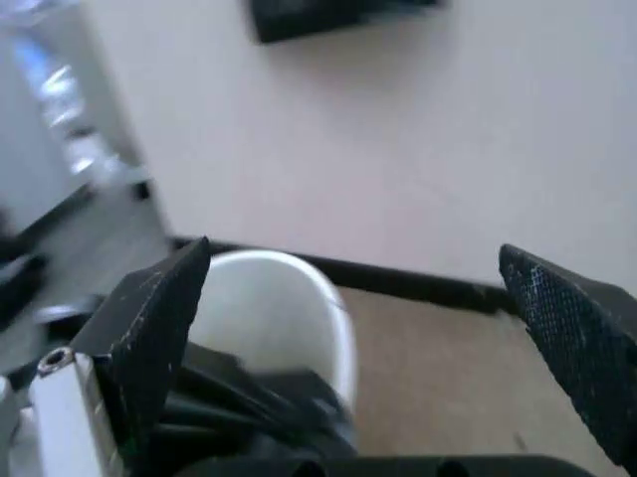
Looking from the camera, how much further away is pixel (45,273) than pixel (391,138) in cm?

42.3cm

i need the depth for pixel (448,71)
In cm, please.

46.1cm

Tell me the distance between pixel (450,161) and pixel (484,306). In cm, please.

23.2cm

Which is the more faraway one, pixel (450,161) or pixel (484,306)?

pixel (484,306)

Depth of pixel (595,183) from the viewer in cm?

44.7cm

